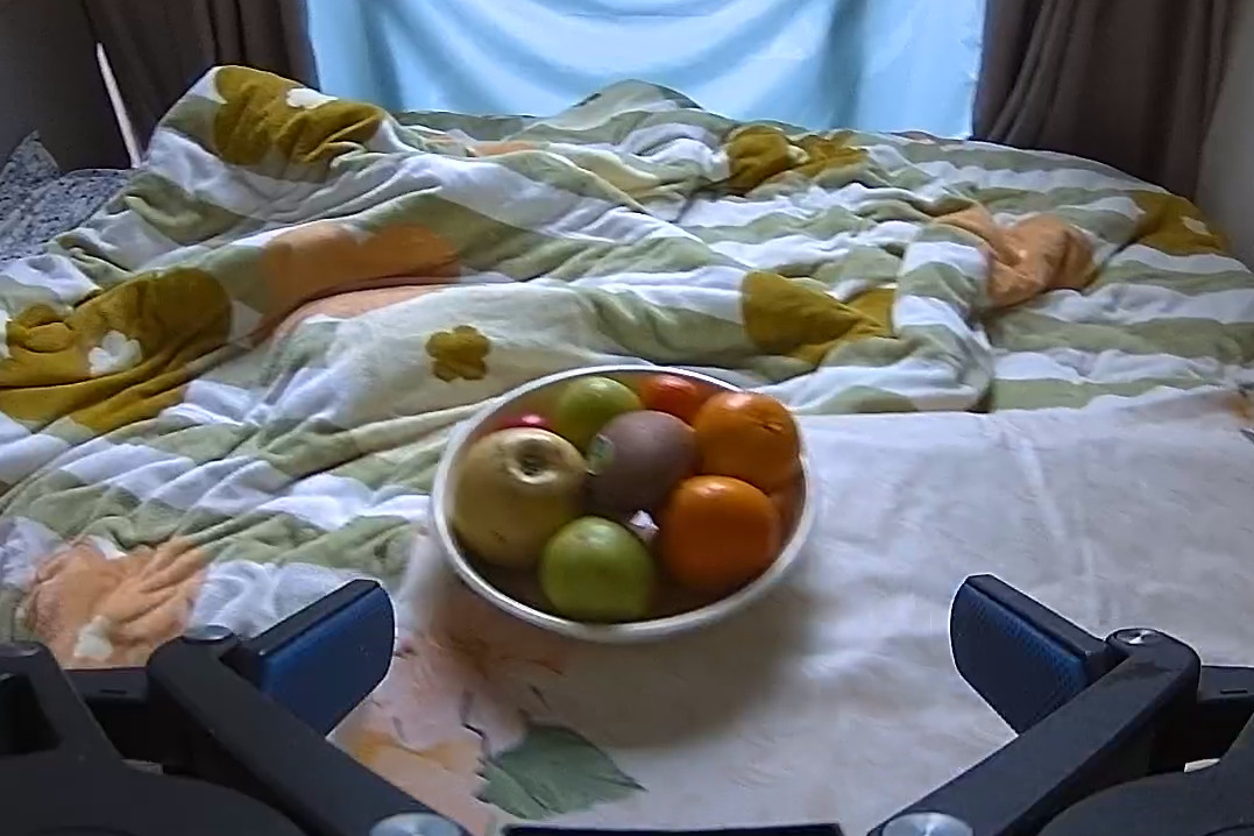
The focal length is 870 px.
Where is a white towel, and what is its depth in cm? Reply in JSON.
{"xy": [1079, 543], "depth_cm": 44.0}
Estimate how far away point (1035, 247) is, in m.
1.030
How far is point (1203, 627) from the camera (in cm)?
38.7
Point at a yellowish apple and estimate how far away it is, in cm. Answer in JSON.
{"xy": [517, 493], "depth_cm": 39.3}
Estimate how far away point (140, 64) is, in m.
1.319
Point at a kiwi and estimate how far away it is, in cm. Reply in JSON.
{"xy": [643, 463], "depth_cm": 40.3}
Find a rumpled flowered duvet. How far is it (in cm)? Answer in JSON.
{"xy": [439, 262], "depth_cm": 97.8}
